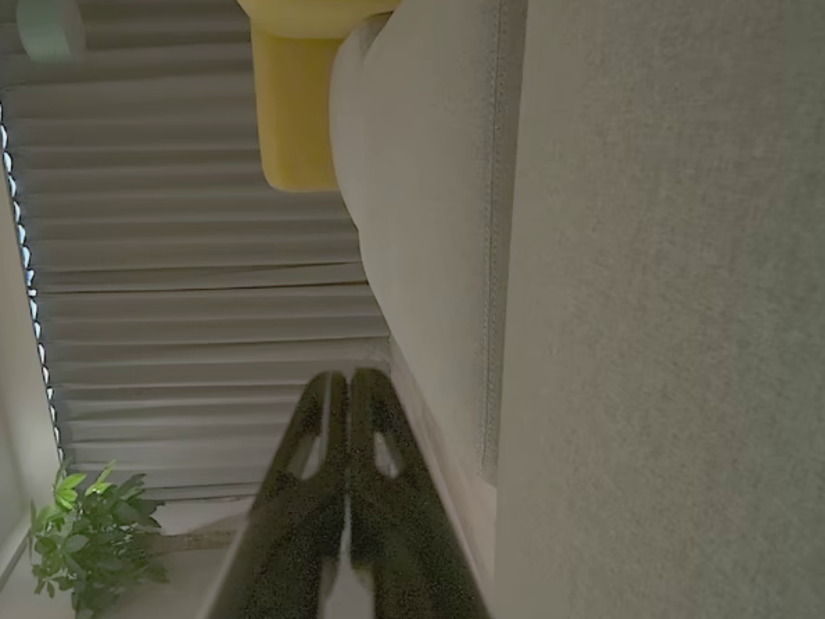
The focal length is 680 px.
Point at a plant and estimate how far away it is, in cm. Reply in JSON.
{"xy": [92, 540], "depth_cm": 334.8}
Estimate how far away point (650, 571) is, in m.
0.218
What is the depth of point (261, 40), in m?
2.643
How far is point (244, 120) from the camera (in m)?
3.558
